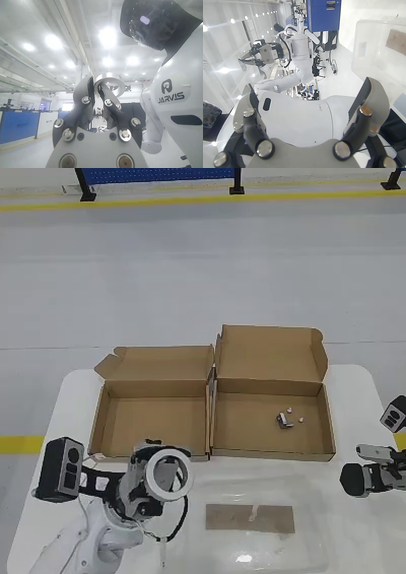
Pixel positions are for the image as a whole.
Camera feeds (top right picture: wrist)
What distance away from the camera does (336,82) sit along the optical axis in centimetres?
275.1

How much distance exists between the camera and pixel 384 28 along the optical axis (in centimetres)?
36.0

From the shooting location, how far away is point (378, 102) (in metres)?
0.08

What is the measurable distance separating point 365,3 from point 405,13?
21.5 cm

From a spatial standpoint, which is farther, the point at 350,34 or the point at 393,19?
the point at 350,34

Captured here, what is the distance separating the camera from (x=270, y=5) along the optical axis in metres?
6.85

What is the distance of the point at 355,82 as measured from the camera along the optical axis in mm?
1896

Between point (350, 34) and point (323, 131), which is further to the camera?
point (350, 34)

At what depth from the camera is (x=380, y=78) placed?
16.45 inches

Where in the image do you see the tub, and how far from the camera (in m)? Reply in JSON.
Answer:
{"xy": [357, 39], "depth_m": 0.392}

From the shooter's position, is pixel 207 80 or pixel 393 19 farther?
pixel 207 80

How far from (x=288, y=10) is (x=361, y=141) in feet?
27.87

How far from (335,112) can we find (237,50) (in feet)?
17.78

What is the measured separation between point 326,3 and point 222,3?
501.9 centimetres

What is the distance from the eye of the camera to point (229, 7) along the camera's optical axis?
13.457 feet

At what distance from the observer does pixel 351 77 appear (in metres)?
2.02

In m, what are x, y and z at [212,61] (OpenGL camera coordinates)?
(-3.206, 0.772, -3.400)

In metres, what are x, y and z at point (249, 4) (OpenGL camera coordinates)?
(-3.079, 4.501, -5.434)
